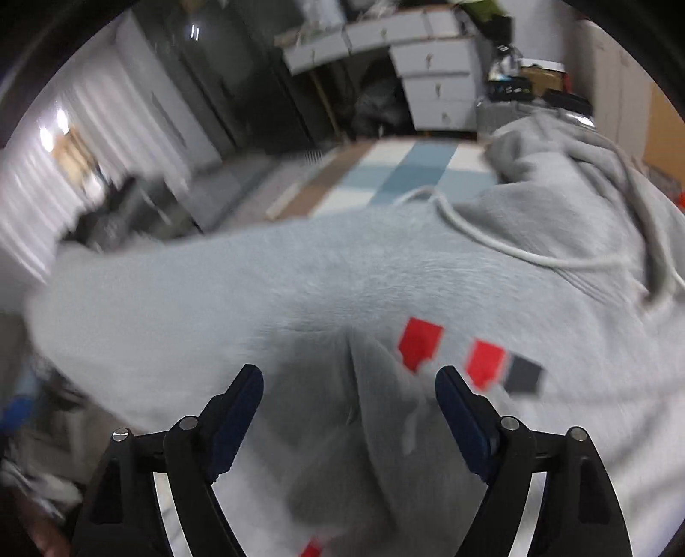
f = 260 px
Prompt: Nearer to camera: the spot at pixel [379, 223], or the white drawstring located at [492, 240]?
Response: white drawstring located at [492, 240]

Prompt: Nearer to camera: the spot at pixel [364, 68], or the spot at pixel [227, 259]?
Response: spot at pixel [227, 259]

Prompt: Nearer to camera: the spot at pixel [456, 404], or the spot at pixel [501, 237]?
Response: spot at pixel [456, 404]

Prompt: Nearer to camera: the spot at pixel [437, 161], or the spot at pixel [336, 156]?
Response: spot at pixel [437, 161]

